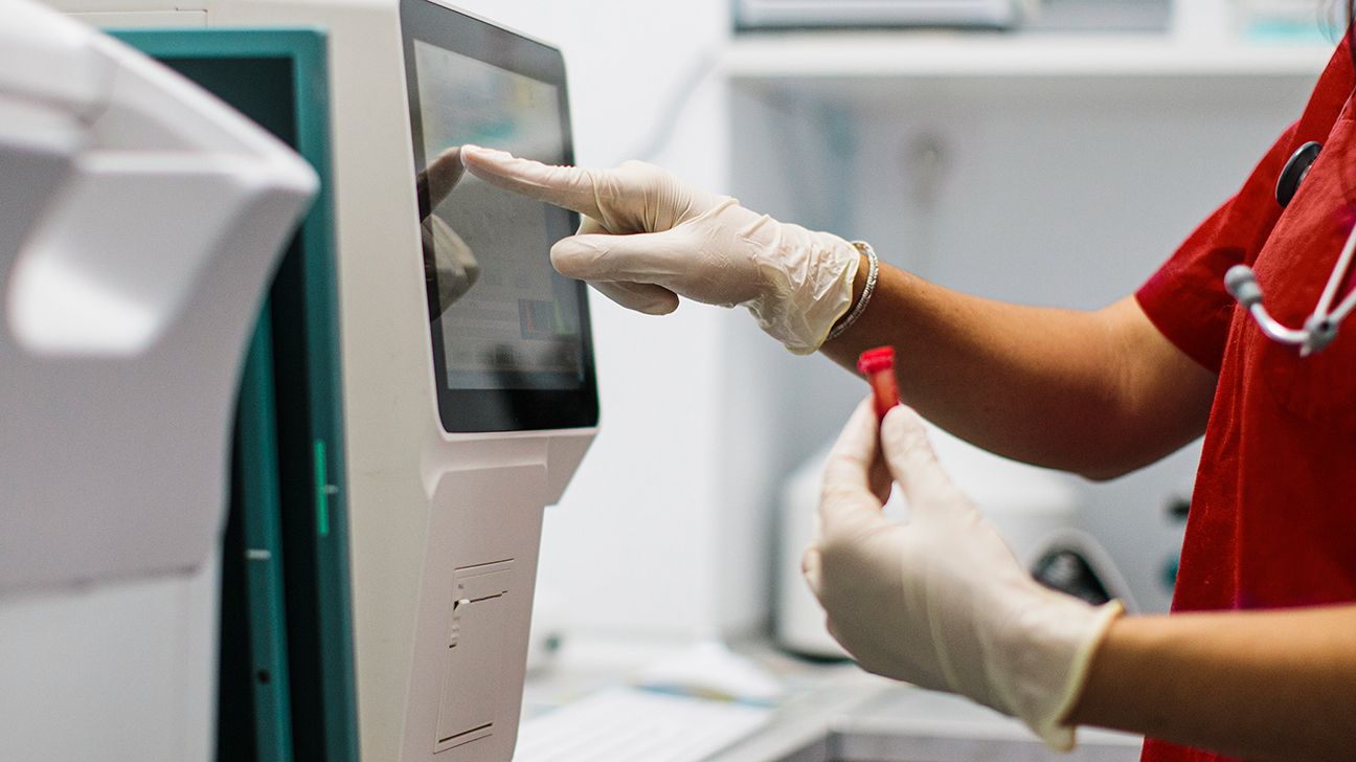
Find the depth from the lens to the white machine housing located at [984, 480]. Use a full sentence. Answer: The white machine housing located at [984, 480] is at a depth of 177 cm.
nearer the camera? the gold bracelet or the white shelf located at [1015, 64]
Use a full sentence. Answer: When the gold bracelet and the white shelf located at [1015, 64] are compared by distance to the camera, the closer is the gold bracelet.
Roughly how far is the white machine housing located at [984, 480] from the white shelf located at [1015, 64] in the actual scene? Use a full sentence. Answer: The white shelf located at [1015, 64] lies at a distance from the white machine housing located at [984, 480] of about 34 cm.
